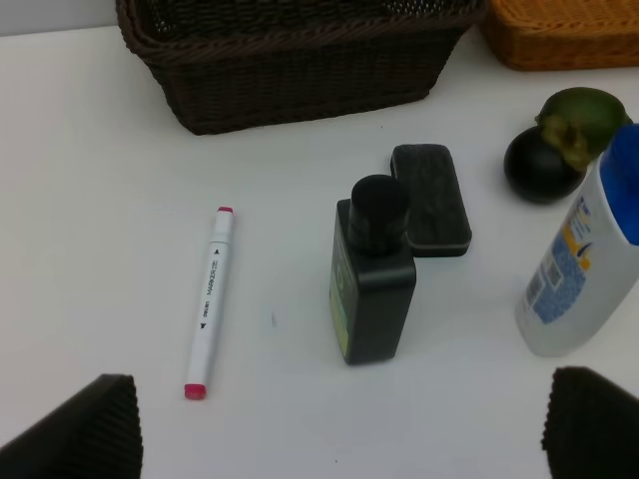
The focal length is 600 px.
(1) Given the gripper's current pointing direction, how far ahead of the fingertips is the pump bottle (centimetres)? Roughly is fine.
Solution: 19 centimeters
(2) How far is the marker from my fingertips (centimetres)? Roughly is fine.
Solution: 30 centimeters
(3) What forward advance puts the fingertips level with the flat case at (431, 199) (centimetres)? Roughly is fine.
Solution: 35 centimeters
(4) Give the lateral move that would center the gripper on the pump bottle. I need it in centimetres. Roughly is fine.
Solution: 2 centimeters right
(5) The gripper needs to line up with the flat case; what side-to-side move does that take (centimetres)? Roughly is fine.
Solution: 8 centimeters right
